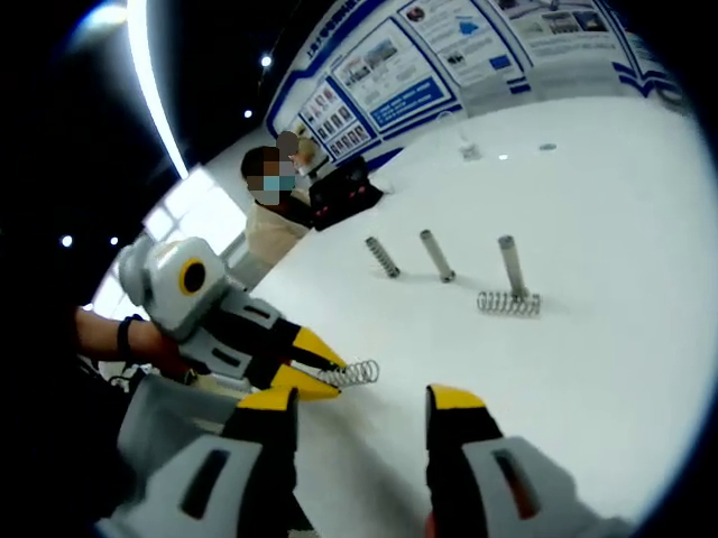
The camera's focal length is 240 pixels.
- range to the surface at (327, 230): 65 centimeters.
- spatial distance the surface at (543, 340) to the surface at (355, 291): 24 centimeters.
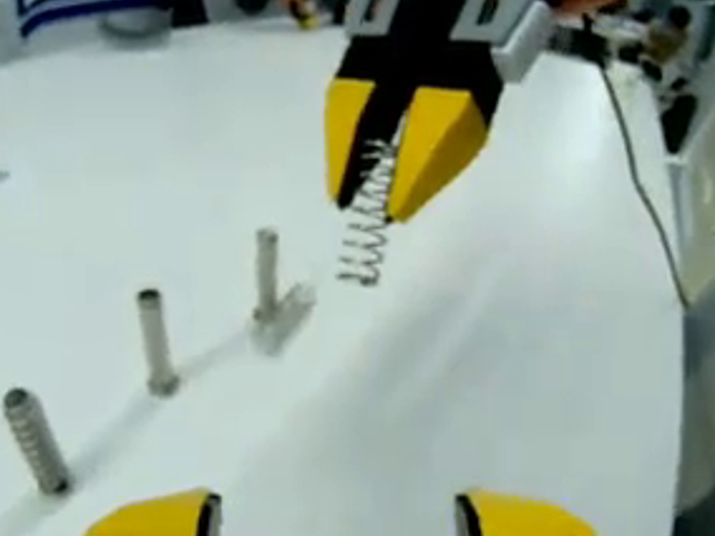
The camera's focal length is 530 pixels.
- range to the surface at (182, 358): 27 centimeters.
- spatial distance the surface at (139, 99) to the surface at (560, 235): 56 centimeters.
